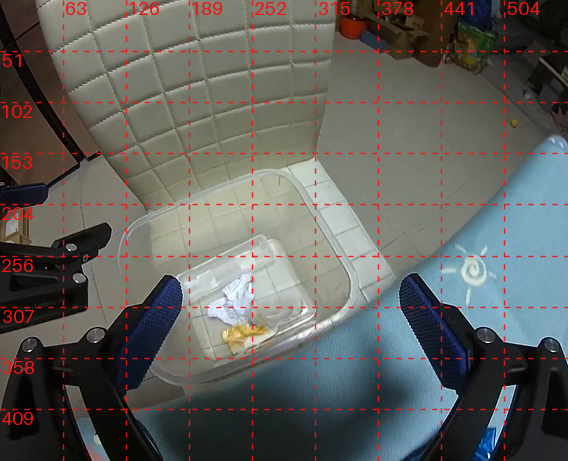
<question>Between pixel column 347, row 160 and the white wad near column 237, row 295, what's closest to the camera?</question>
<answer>The white wad near column 237, row 295.</answer>
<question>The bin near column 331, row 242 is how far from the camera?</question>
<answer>319 mm.</answer>
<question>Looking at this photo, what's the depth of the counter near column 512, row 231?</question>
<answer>173 mm.</answer>
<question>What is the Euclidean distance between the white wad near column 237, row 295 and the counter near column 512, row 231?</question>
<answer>383 mm.</answer>
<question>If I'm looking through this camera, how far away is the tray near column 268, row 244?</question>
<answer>479 mm.</answer>
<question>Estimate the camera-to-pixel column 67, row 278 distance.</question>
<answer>99 mm.</answer>
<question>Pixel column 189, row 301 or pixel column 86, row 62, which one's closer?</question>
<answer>Pixel column 86, row 62.</answer>
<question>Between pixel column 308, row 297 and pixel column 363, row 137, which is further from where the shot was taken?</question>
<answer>Pixel column 363, row 137.</answer>
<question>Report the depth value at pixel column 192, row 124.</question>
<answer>380 mm.</answer>
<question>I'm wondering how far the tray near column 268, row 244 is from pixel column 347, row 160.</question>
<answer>813 mm.</answer>
